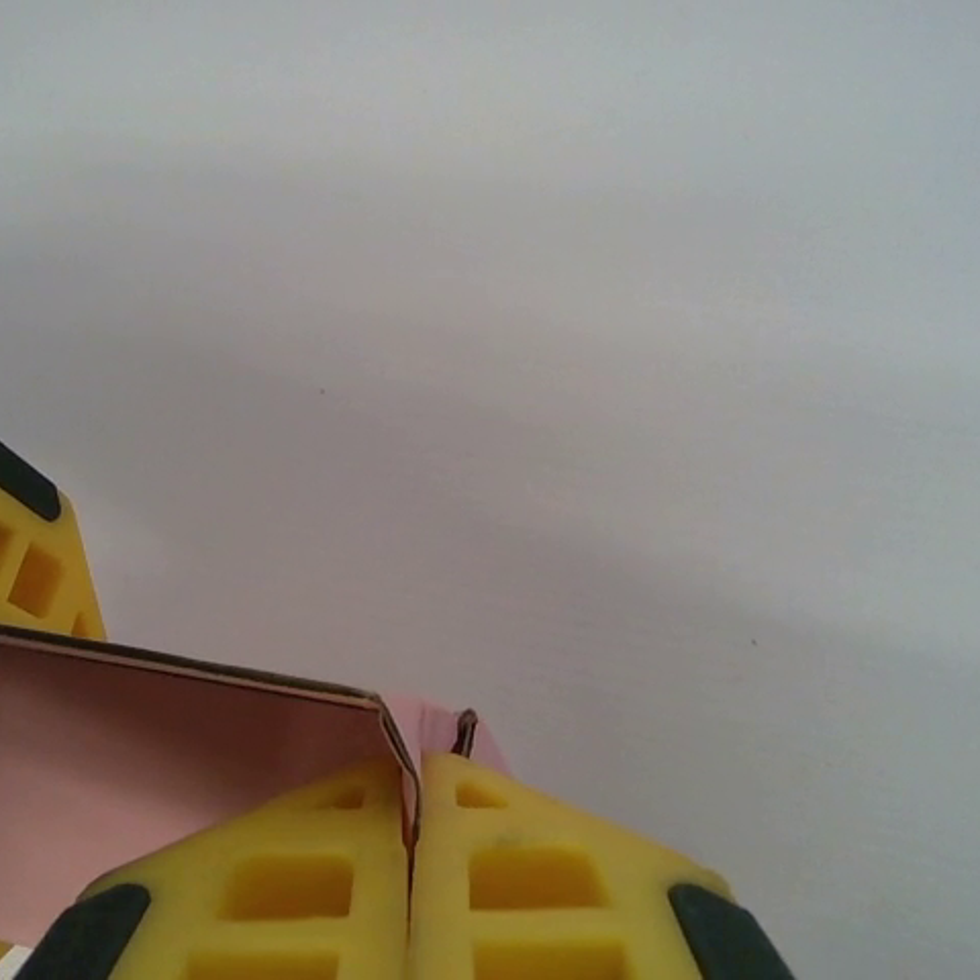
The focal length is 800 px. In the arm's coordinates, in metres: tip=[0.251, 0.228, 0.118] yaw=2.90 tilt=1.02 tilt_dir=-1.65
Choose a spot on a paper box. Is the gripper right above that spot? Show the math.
Paper box: pixel (154, 766)
Going straight down, the gripper lands at: (527, 881)
Offset right in the picture ≈ -0.035 m
Offset up in the picture ≈ 0.005 m
Picture right, in the arm's axes = (cos(yaw), sin(yaw)) = (cos(2.90), sin(2.90)) = (-0.971, 0.239)
Picture up, in the arm's axes = (-sin(yaw), cos(yaw)) = (-0.239, -0.971)
Move = offset right · picture right + offset up · picture up = -0.035 · (-0.971, 0.239) + 0.005 · (-0.239, -0.971) = (0.033, -0.013) m
New position = tip + move = (0.251, 0.228) + (0.033, -0.013) = (0.284, 0.215) m
Distance to move = √(0.033² + (-0.013)²) = 0.035 m
Lined up (within 0.02 m)? 0.035 ≥ 0.02, so no
